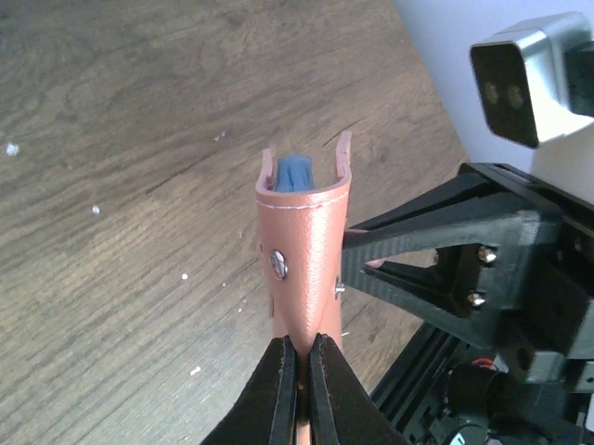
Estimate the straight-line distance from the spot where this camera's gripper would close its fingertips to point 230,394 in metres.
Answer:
0.252

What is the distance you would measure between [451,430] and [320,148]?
37.0 cm

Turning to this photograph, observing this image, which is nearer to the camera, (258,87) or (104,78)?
(104,78)

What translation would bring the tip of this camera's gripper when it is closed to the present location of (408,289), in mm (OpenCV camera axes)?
(48, -6, 68)

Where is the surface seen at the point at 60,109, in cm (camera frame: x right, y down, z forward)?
(-18.1, -8.8, 27.1)

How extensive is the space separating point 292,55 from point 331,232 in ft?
1.203

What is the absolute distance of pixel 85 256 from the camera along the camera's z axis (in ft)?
0.881

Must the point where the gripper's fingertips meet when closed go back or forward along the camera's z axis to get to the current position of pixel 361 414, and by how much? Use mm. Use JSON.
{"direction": "back", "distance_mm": 38}

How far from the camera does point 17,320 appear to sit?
9.56 inches

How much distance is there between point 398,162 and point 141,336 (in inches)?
13.74

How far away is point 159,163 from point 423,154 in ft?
1.122

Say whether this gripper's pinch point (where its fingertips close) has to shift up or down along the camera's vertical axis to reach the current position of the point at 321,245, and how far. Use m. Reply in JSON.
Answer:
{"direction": "up", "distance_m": 0.031}

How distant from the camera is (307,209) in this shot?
7.4 centimetres

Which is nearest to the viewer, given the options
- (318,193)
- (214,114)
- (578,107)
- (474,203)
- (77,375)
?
(318,193)

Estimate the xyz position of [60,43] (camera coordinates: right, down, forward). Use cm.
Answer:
(-18.5, -14.1, 27.7)

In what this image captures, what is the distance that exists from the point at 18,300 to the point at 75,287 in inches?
1.34

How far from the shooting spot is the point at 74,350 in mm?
258

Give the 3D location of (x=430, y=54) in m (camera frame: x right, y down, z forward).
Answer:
(0.197, -0.261, 0.549)

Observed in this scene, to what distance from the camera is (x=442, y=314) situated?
158 millimetres

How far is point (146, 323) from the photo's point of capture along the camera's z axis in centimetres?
28.5

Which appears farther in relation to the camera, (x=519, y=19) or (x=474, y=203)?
(x=519, y=19)

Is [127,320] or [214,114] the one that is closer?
[127,320]

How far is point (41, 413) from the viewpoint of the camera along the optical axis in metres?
0.244

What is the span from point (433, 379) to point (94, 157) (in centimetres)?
42.9

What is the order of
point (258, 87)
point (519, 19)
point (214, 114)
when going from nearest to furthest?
1. point (214, 114)
2. point (258, 87)
3. point (519, 19)

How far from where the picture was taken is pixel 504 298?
0.147 meters

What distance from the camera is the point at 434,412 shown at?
1.395 ft
